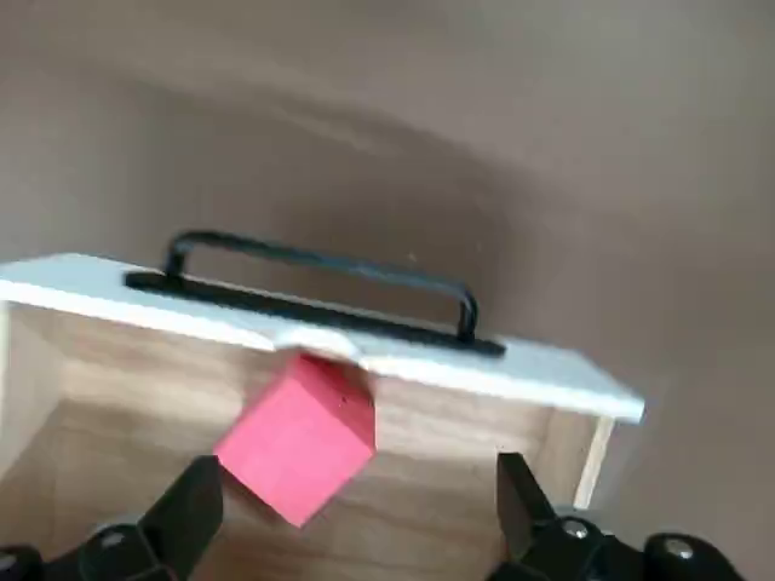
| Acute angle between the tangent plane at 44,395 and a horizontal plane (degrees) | 84 degrees |
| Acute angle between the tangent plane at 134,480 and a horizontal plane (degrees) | 3 degrees |
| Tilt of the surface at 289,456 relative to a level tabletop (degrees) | 4 degrees |
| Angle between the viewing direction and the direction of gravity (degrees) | 13 degrees |
